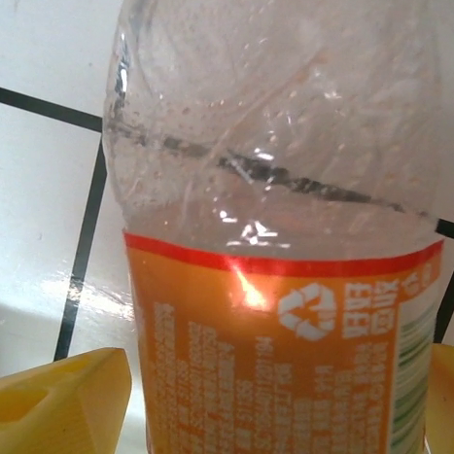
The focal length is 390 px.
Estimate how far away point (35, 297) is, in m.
0.111
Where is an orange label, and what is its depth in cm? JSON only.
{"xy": [285, 341], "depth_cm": 5.6}
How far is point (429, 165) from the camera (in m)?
0.096
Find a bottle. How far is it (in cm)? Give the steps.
Pixel: (269, 132)
Edges: (125, 220), (435, 220)
Apparent size = 435 - 125 = 310 px
Real size: about 8.1 cm
Depth = focal length * real size / apparent size = 390 * 8.1 / 310 = 10.2 cm
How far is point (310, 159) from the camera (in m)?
0.094
